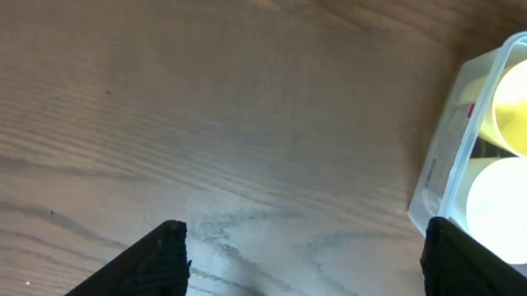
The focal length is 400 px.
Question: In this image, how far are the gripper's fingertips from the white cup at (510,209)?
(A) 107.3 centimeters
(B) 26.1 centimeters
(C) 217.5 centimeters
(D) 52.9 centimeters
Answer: (B)

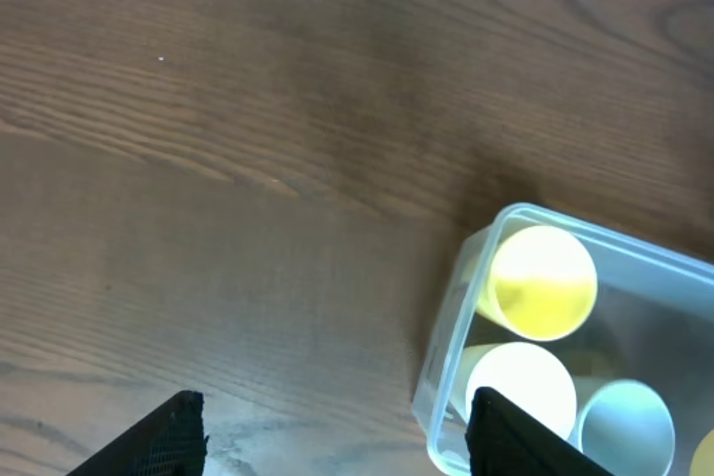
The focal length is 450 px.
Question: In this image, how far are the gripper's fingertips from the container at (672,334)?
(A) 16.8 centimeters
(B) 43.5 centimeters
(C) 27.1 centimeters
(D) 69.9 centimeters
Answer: (B)

